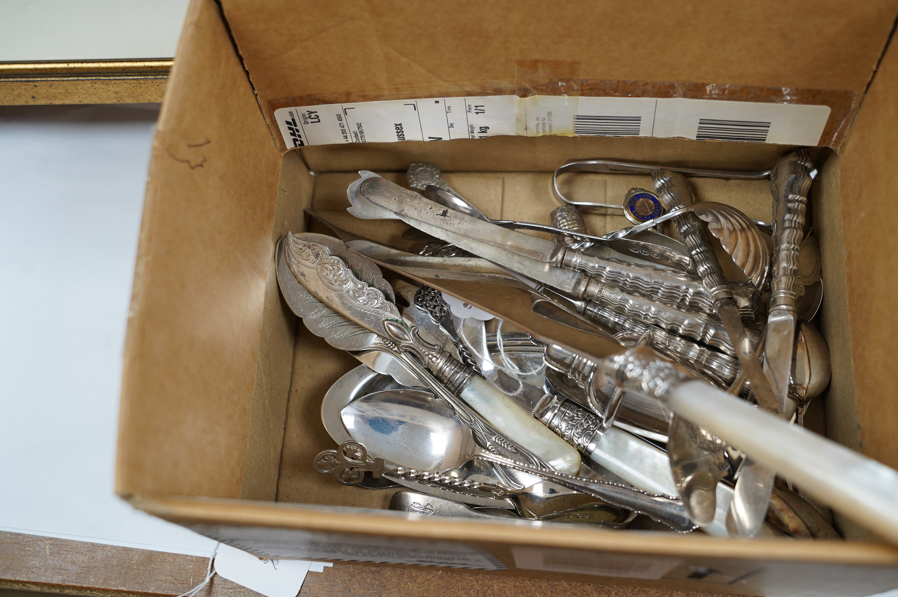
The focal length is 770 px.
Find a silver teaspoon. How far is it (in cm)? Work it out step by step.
Location: (450, 449)
Opposite edges: (345, 425), (692, 524)
Size in pixels = √((692 − 345)² + (524 − 425)²) = 361 px
Real size ≈ 14.6 cm
Depth = focal length × real size / size in pixels = 770 × 14.6 / 361 = 31.1 cm
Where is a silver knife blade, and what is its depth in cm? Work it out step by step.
Location: (453, 220)
Opposite edges: (355, 182), (556, 256)
Size in pixels = √((556 − 355)² + (256 − 182)²) = 214 px
Real size ≈ 9.1 cm
Depth = focal length × real size / size in pixels = 770 × 9.1 / 214 = 32.7 cm
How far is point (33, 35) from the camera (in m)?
0.360
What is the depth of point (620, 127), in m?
0.311
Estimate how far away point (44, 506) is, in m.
0.349
